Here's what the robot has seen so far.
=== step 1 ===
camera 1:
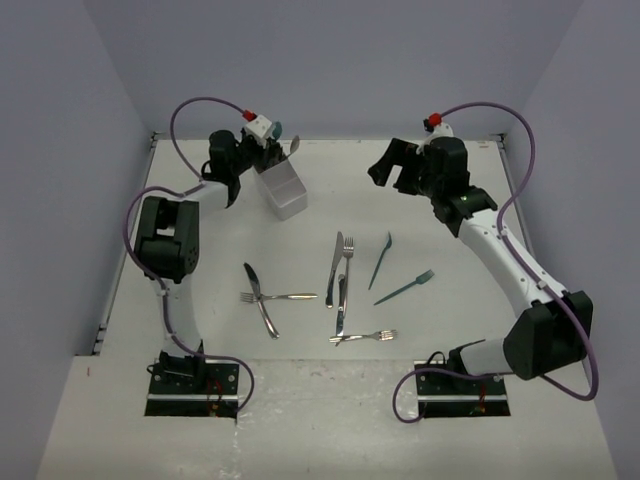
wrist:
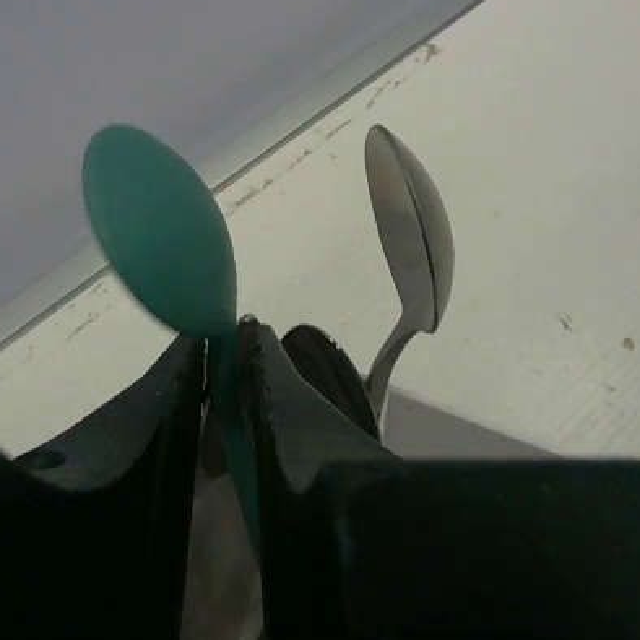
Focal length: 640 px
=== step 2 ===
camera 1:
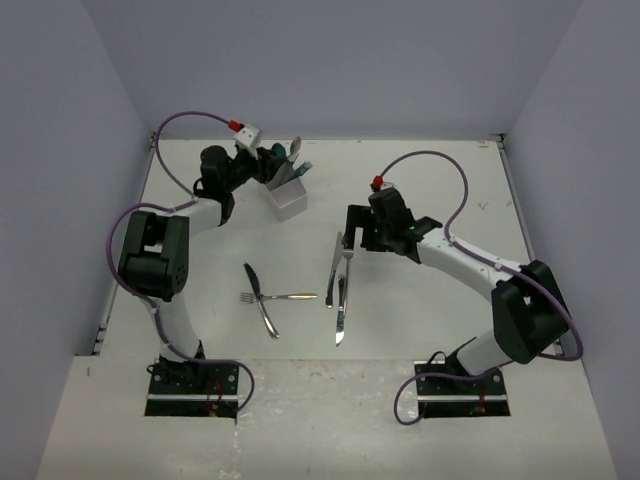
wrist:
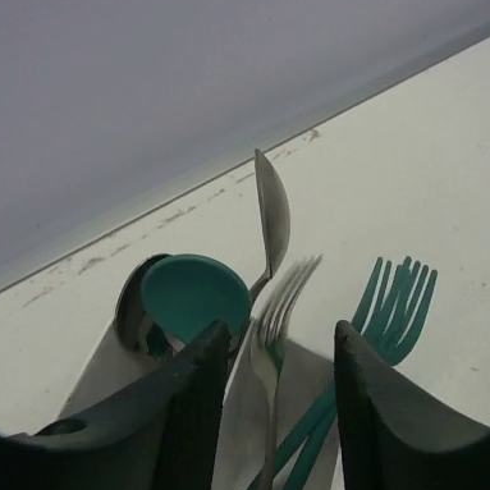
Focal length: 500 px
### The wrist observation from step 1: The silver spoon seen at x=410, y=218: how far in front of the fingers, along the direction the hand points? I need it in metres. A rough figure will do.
0.02 meters

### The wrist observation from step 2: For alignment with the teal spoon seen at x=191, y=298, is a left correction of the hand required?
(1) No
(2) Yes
(2)

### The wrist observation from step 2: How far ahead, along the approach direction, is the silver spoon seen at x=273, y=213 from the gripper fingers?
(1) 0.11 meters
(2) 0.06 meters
(2)

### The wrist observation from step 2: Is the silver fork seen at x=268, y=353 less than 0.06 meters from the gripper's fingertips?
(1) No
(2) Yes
(1)

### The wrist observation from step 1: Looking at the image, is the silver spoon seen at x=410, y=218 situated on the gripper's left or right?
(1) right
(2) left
(1)

